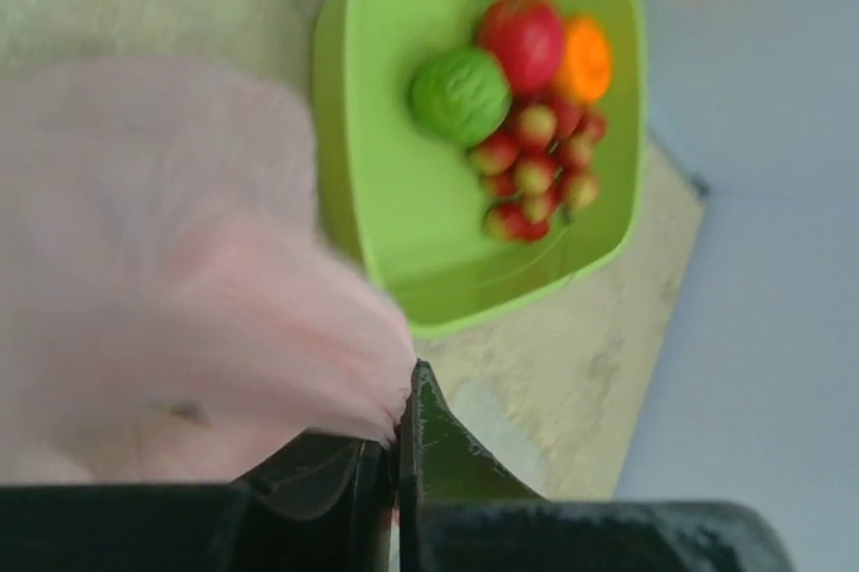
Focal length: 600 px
In the picture, do the jaws of the gripper sit to the left or to the right of the red fruit @ (521, 28)?
left
Which vertical direction in the frame gets the green fruit @ (460, 94) over to the green tray @ (405, 202)?
down
what's the camera-frame offset from the red fruit @ (521, 28) to the green tray @ (405, 202) (left/right, up/down, forward/back)?
9.4 cm to the left / 13.6 cm down / 2.9 cm forward
hey, is the gripper to the right of the green fruit @ (460, 94) right now?
nope
